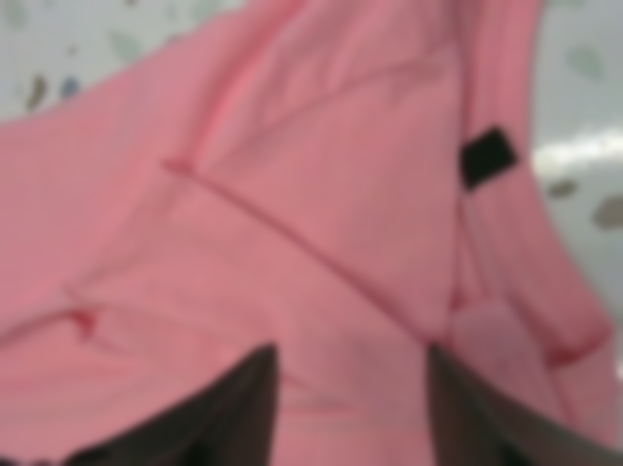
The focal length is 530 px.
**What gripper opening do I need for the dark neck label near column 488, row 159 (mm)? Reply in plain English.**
My estimate is 20 millimetres.

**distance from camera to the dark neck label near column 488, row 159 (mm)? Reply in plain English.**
Roughly 198 millimetres.

